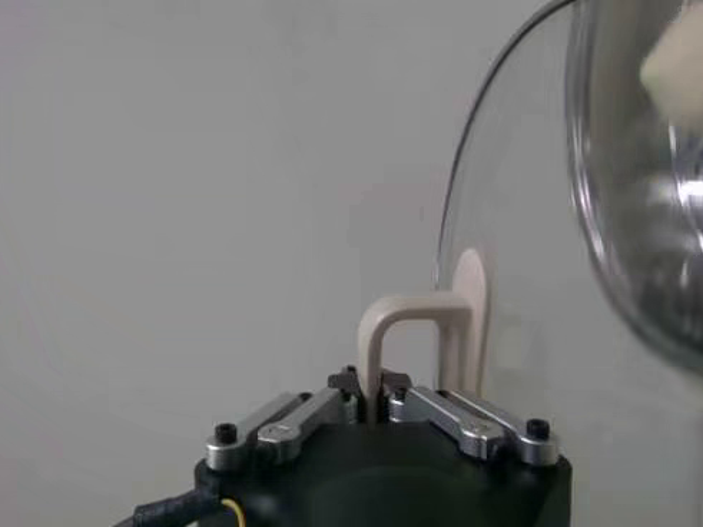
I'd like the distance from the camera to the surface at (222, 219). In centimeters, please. 58.6 centimeters
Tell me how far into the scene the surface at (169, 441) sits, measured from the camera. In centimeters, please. 63.8 centimeters
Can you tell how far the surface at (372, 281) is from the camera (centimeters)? 58.0 centimeters
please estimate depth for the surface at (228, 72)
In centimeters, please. 55.9 centimeters
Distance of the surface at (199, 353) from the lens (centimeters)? 61.4 centimeters
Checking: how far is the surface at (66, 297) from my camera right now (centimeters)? 62.1 centimeters
